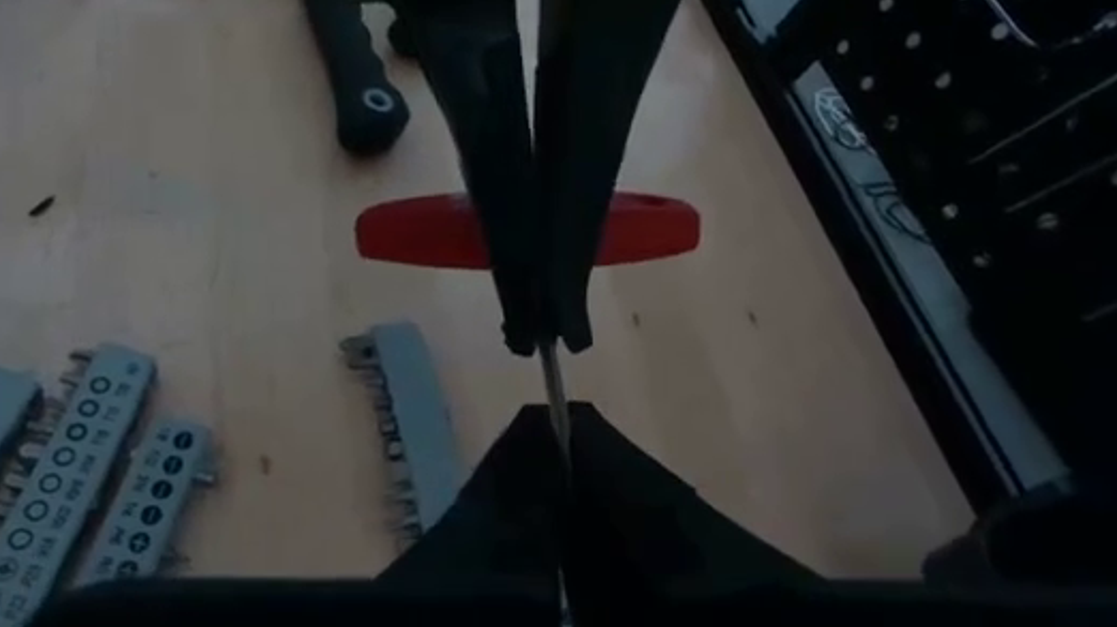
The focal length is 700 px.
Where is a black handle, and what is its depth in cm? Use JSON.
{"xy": [371, 105], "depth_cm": 29.5}
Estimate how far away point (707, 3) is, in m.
0.51
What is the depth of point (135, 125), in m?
0.27
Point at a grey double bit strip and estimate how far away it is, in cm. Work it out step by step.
Position in the image: (28, 553)
Endpoints: (27, 481), (89, 512)
Span in the image = sqrt((89 - 27)**2 + (512 - 481)**2) = 69 px
Actual span ~ 1.8 cm
Distance from the camera = focal length * actual span / span in the image = 700 * 1.8 / 69 = 18.3 cm
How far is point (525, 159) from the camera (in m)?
0.11
